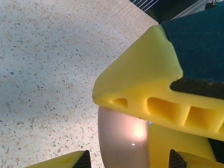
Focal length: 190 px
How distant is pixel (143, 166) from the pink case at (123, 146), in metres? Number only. 0.013
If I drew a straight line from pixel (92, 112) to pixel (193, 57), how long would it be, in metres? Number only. 0.203
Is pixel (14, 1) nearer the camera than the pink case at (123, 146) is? No.
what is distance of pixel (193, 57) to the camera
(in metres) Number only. 0.056
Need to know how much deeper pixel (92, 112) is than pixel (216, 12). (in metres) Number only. 0.171
